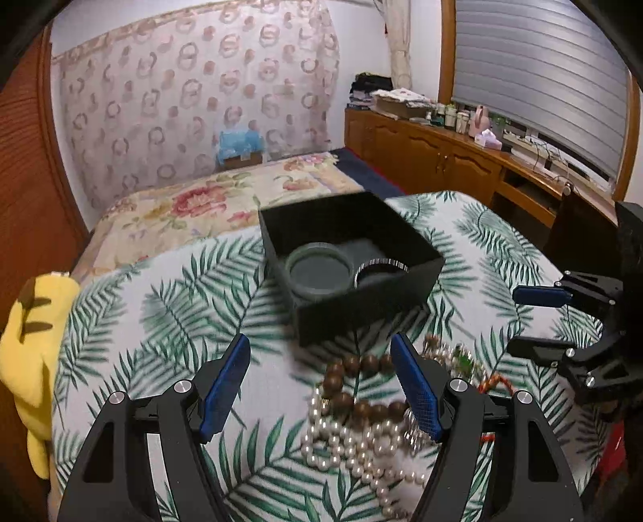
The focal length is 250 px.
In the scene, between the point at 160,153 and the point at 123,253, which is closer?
the point at 123,253

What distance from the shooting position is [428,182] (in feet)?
4.669

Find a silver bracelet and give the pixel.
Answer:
(382,266)

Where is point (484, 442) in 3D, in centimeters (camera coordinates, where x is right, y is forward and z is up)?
(12.3, 12.2, -12.8)

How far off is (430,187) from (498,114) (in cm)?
80.0

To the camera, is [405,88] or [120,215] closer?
[120,215]

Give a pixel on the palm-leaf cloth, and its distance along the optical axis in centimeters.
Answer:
[168,304], 21.5 centimeters

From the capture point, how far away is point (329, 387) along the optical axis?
14.7 cm

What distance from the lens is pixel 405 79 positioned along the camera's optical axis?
149.9 cm

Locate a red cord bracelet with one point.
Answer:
(496, 381)

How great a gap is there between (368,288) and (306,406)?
9.4 centimetres

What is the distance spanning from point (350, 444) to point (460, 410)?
0.099 meters

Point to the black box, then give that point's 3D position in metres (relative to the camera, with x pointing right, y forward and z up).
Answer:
[361, 304], at (0.029, 0.175, -0.023)

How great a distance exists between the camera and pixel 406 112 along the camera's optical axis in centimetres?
134.9

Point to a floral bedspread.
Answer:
(193,209)

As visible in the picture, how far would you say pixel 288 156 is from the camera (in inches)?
77.45

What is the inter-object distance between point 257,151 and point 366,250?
179.6 cm

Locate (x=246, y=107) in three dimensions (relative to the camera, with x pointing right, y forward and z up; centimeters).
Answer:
(-59.5, 157.2, 132.0)

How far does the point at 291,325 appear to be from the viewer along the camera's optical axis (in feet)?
0.673

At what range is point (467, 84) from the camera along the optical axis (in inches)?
46.19

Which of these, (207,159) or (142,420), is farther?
(207,159)

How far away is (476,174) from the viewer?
107.8 cm

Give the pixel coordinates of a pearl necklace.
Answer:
(354, 453)
